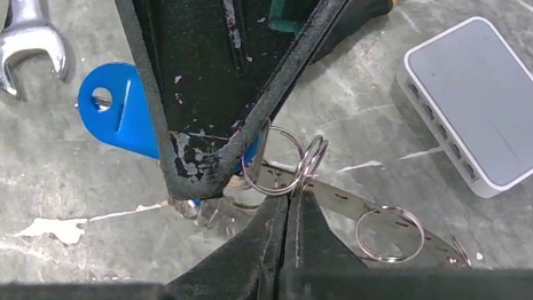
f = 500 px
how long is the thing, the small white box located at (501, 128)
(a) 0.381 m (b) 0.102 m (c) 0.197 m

b

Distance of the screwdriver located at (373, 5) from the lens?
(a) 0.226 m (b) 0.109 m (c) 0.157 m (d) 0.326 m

d

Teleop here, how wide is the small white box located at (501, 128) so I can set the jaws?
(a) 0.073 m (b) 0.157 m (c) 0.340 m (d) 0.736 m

a

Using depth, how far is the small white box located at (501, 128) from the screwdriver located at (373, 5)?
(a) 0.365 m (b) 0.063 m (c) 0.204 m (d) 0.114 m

d

